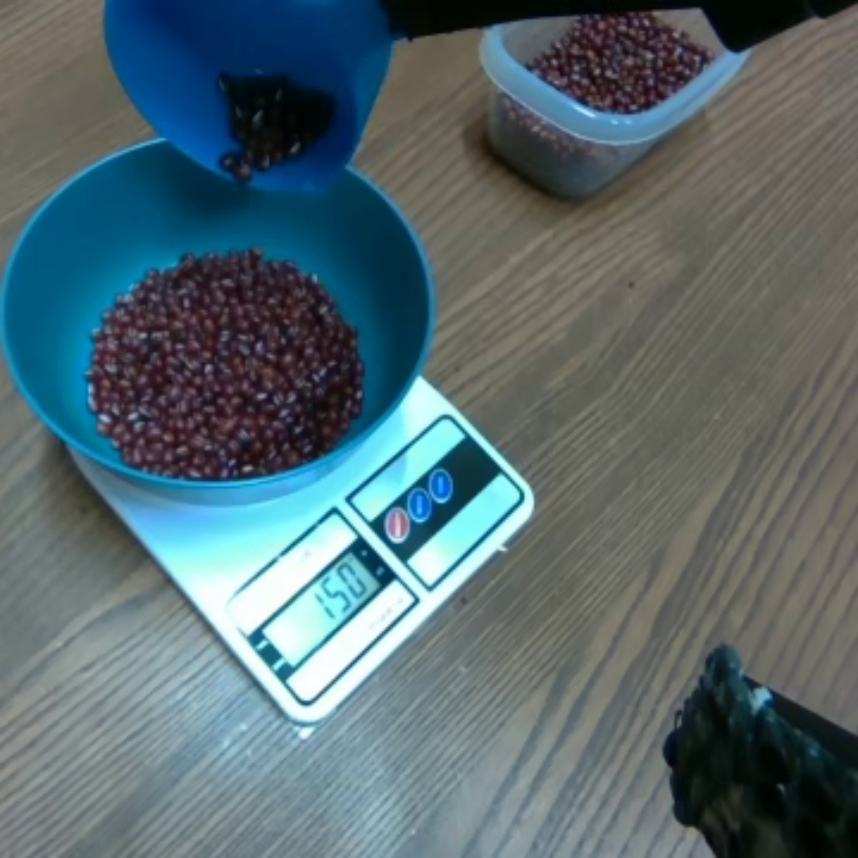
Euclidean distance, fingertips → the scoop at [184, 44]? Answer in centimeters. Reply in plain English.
The separation between the fingertips and the scoop at [184, 44] measures 22.7 cm.

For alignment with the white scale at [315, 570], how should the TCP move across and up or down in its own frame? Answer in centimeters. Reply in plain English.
To line the gripper up with the white scale at [315, 570] in its own frame, it should move 0.5 cm left and 13.1 cm down.

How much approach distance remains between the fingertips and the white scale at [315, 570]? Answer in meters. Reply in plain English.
The axial distance from the jaws to the white scale at [315, 570] is 0.206 m.

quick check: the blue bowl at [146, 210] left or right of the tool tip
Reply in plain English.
To line up with the blue bowl at [146, 210], the gripper must shift left.

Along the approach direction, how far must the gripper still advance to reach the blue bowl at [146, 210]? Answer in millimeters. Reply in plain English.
The approach depth from the fingertips to the blue bowl at [146, 210] is about 288 mm.

